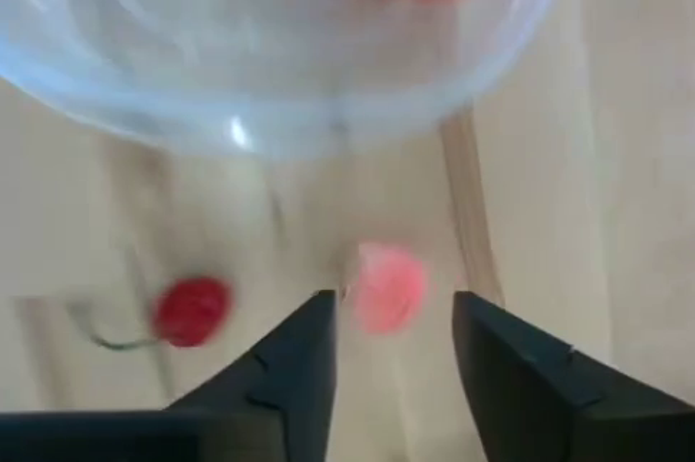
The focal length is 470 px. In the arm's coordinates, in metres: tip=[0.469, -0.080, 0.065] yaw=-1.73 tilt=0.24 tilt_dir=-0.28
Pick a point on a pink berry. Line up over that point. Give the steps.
Pink berry: pixel (386, 286)
Spot straight below the gripper: (385, 261)
Offset right in the picture ≈ 0.000 m
Offset up in the picture ≈ -0.009 m
Picture right, in the arm's axes = (cos(yaw), sin(yaw)) = (cos(-1.73), sin(-1.73)) = (-0.159, -0.987)
Picture up, in the arm's axes = (-sin(yaw), cos(yaw)) = (0.987, -0.159)
Move = offset right · picture right + offset up · picture up = 0.000 · (-0.159, -0.987) + (-0.009) · (0.987, -0.159) = (-0.009, 0.001) m
Target = tip + move = (0.469, -0.080) + (-0.009, 0.001) = (0.460, -0.079) m
Distance to move = √((-0.009)² + 0.001²) = 0.009 m
Already lined up (within 0.02 m)? 0.009 < 0.02, so yes
